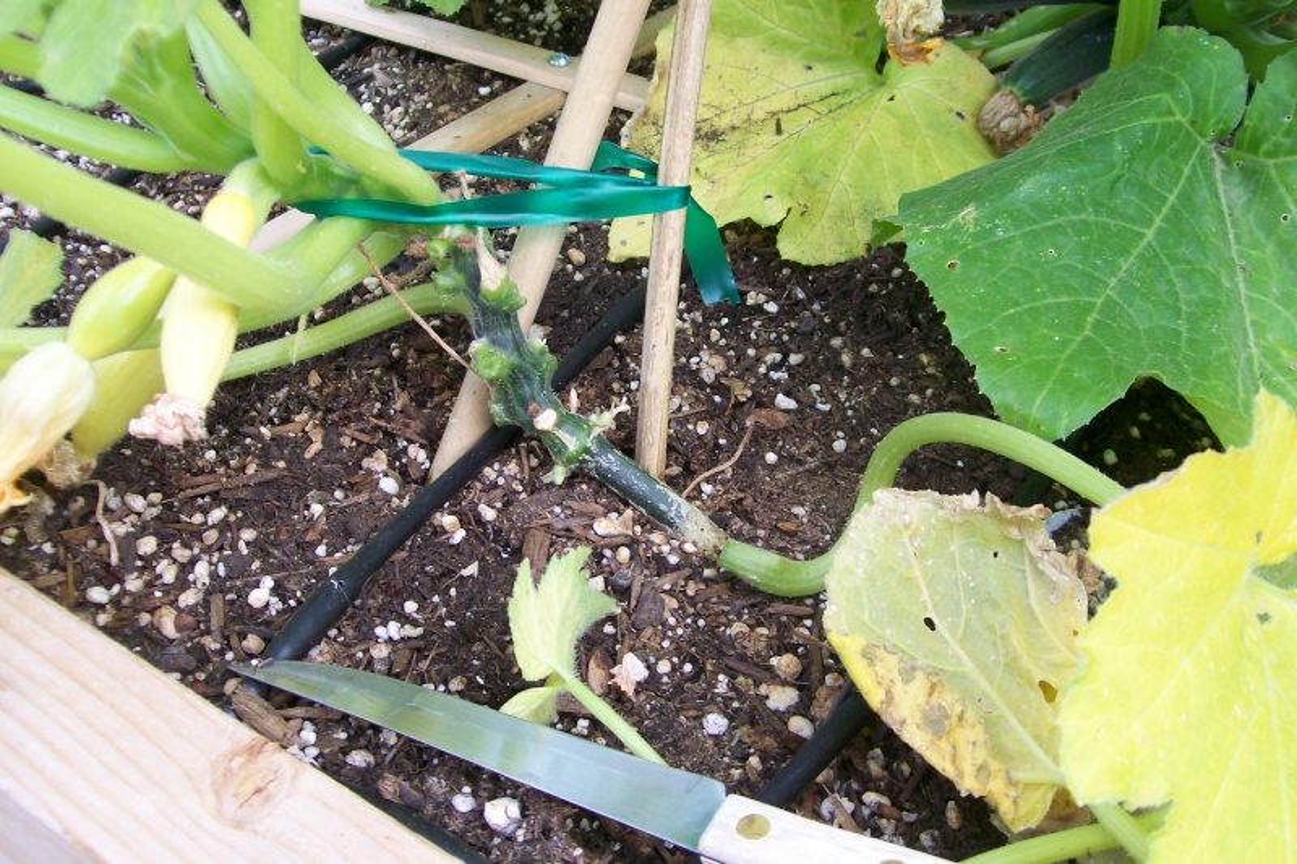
**Would a 0.05 m slot accommodate the green squash leaf near (963, 639) widthwise? Reply YES or NO.**
NO.

**I'd like to know the width of the green stalk near (886, 475). A rough figure will do.**
About 0.02 m.

